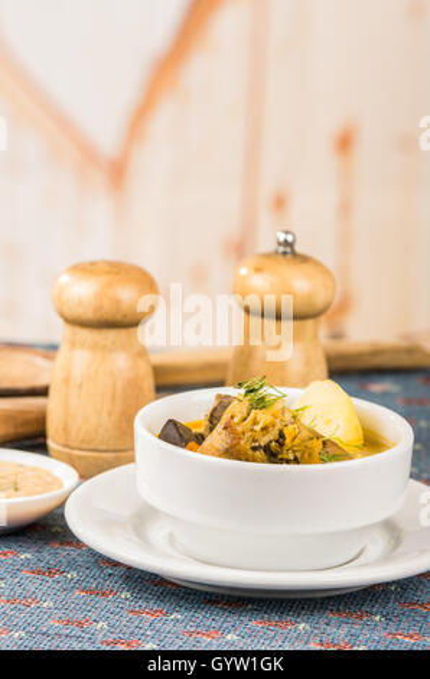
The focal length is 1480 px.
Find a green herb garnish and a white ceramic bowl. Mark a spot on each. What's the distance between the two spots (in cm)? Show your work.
Green herb garnish: pixel (260, 393), depth ≈ 70.9 cm
White ceramic bowl: pixel (270, 491), depth ≈ 65.0 cm
Offset across the image ≈ 4.1 cm
Depth offset = 70.9 − 65.0 = 5.9 cm
Distance = √(offset across the image² + depth offset²) = √(4.1² + 5.9²) = 7.2 cm
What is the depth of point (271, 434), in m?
0.665
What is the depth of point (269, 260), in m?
0.863
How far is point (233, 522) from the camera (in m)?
0.658
